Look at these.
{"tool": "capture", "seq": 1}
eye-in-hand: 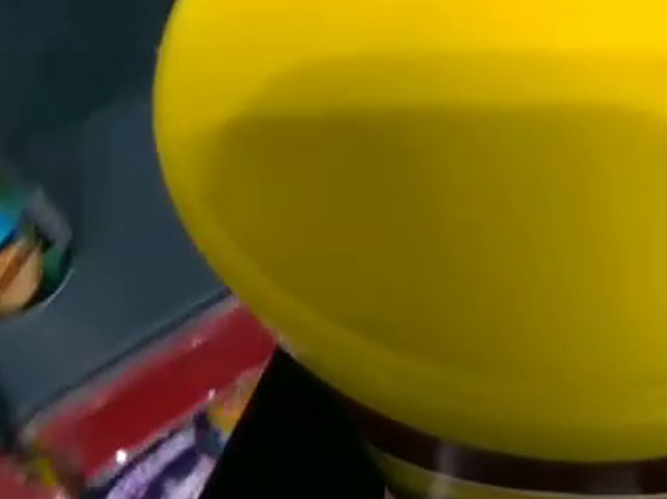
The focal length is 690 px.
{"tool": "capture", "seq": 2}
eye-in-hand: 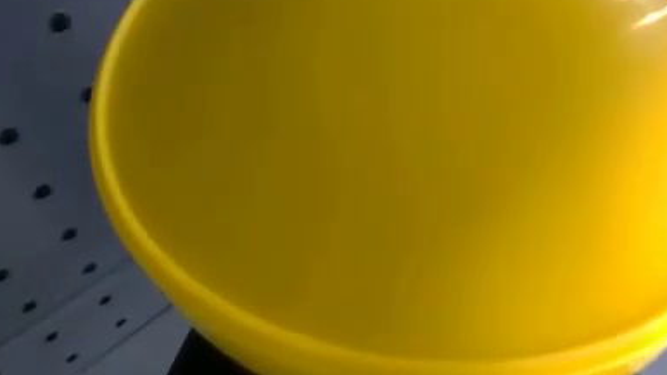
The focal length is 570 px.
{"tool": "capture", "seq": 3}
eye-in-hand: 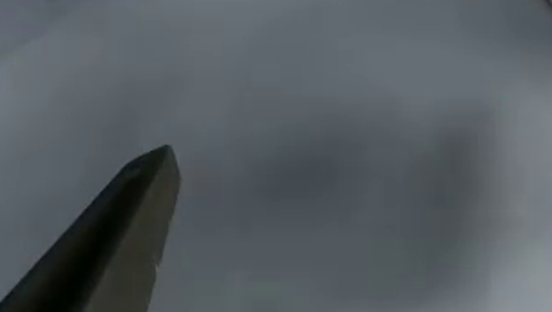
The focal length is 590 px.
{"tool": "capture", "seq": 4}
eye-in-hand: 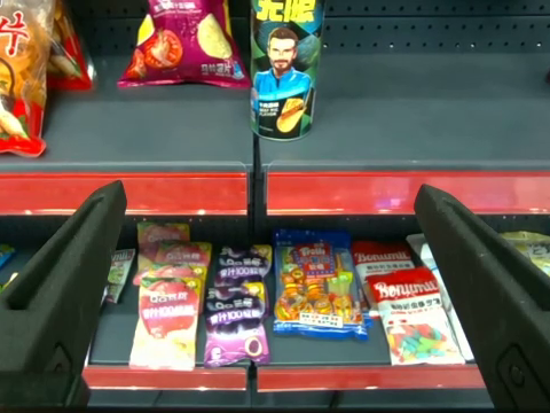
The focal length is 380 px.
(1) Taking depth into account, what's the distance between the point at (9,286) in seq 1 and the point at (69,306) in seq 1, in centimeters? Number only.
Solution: 3.2
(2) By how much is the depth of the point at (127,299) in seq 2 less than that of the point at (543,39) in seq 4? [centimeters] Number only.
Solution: 32.7
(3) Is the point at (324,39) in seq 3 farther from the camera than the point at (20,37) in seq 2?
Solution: yes
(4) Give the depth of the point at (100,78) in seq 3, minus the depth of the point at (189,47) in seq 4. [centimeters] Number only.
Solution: -21.6
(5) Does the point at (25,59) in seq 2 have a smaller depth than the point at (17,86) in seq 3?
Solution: yes
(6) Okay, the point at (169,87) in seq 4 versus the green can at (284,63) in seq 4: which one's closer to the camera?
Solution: green can at (284,63) in seq 4
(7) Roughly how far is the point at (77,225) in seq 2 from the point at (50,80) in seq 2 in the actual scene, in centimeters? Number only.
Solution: 6.2
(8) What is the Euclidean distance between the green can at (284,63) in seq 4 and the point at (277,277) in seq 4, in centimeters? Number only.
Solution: 45.0
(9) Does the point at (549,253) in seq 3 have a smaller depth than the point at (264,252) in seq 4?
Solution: yes
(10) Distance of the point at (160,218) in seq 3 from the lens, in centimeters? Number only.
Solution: 12.4
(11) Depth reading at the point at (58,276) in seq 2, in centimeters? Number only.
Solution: 22.2
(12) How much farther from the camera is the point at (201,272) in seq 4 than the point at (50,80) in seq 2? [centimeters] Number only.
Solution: 52.3
